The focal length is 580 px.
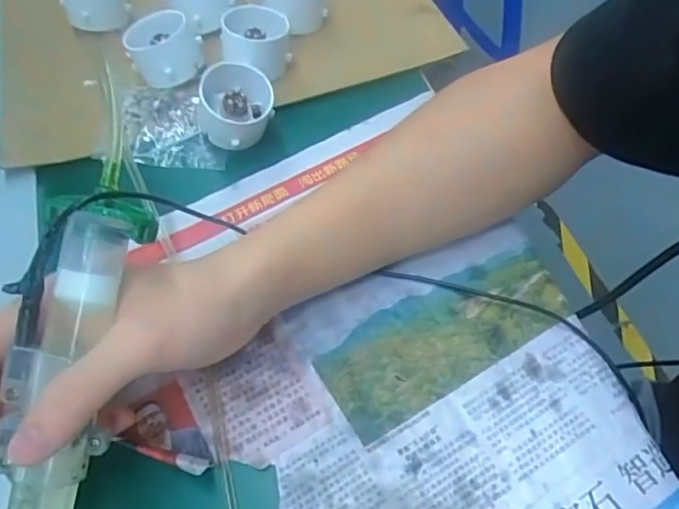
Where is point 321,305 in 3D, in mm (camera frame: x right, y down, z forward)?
(-11, 31, 349)

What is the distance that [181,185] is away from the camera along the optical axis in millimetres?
423

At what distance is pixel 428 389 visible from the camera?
12.51 inches

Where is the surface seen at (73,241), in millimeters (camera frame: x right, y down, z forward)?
(-112, -5, 245)

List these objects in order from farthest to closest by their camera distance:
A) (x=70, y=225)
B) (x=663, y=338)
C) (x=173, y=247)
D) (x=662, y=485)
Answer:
(x=663, y=338) → (x=173, y=247) → (x=662, y=485) → (x=70, y=225)

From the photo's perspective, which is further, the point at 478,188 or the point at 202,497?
the point at 478,188

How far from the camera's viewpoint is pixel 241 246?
12.01 inches

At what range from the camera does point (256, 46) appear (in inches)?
16.88

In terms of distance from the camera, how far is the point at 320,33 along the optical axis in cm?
48.9

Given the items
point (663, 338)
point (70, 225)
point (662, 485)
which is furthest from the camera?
point (663, 338)

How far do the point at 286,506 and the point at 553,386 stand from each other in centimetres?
15.4

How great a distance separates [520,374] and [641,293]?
34.64 inches

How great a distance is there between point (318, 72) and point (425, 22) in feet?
0.346

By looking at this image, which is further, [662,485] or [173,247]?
[173,247]

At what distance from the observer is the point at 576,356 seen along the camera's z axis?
1.064 feet

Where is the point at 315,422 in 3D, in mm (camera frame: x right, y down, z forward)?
(-13, 89, 311)

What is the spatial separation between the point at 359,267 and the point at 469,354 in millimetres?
79

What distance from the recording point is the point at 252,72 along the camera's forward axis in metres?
0.411

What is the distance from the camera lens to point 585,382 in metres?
0.315

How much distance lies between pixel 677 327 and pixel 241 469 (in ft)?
3.279

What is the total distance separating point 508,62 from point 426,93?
9.2 centimetres

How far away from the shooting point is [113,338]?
0.242 meters

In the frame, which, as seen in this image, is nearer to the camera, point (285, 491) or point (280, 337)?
point (285, 491)
